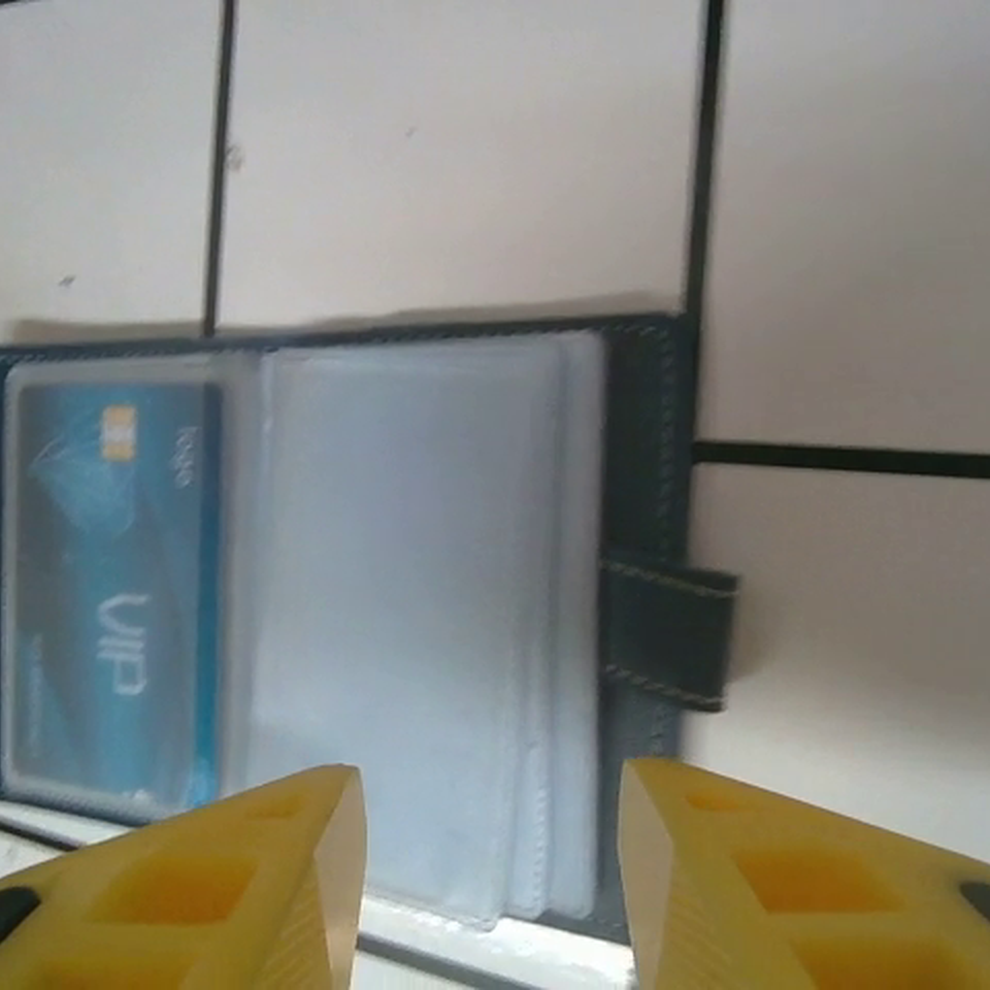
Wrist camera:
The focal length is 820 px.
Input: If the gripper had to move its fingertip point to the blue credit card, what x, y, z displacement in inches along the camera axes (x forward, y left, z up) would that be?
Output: [3.0, 3.0, 1.4]
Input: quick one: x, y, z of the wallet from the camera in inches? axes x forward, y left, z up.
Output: [6.1, 0.7, -0.4]
